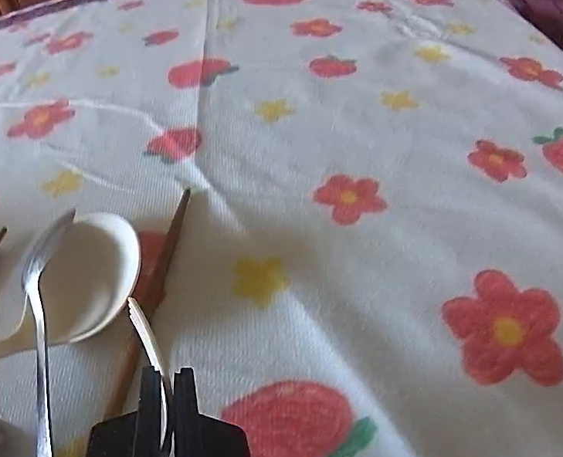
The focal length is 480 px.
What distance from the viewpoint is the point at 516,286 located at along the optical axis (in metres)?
0.190

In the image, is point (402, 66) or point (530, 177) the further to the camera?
point (402, 66)

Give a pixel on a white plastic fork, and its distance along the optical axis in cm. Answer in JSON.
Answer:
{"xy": [150, 340], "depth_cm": 17.7}

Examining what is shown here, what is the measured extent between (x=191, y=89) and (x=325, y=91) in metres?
0.095

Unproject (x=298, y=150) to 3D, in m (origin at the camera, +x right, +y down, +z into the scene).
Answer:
(0.010, -0.043, 0.262)

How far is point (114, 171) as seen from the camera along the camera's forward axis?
0.264 metres

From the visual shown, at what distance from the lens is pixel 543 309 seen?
0.180m

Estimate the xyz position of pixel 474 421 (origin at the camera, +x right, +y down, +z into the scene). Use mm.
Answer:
(72, 65, 150)

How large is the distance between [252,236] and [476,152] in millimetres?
140

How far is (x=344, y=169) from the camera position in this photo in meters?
0.249

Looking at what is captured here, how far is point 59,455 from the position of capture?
0.145 meters

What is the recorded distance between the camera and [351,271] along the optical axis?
201mm

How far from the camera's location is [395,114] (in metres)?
0.284

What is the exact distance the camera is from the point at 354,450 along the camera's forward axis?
0.146 metres

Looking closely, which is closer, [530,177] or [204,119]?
[530,177]

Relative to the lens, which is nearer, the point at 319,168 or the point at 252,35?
the point at 319,168

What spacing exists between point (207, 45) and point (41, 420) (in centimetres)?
32.7

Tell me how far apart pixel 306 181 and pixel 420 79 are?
14.0cm
